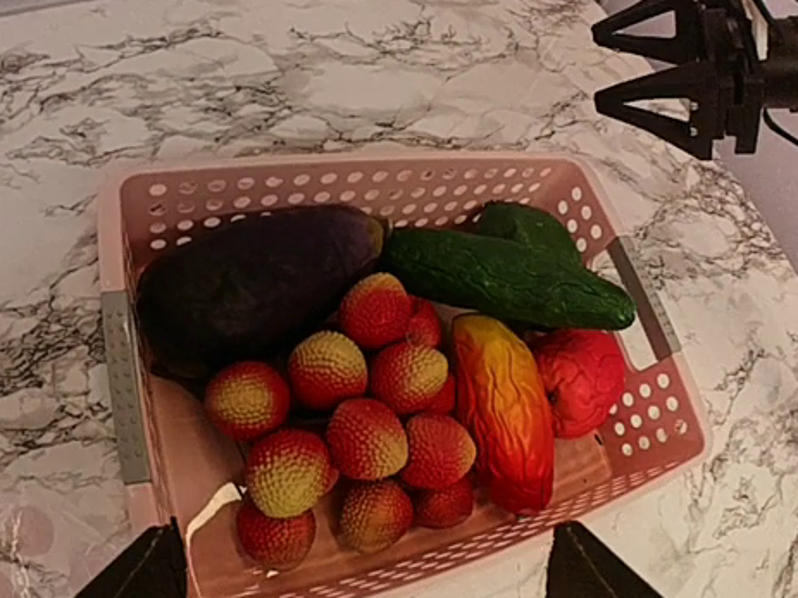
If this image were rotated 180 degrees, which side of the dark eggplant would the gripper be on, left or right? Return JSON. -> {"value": "left"}
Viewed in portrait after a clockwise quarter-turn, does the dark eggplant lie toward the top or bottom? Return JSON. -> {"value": "top"}
